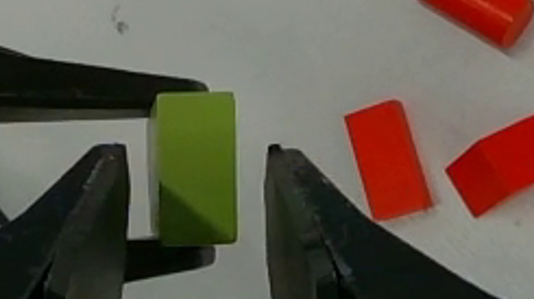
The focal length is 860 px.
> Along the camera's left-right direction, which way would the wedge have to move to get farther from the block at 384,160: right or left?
right
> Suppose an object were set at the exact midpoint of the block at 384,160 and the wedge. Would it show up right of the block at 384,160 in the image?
yes
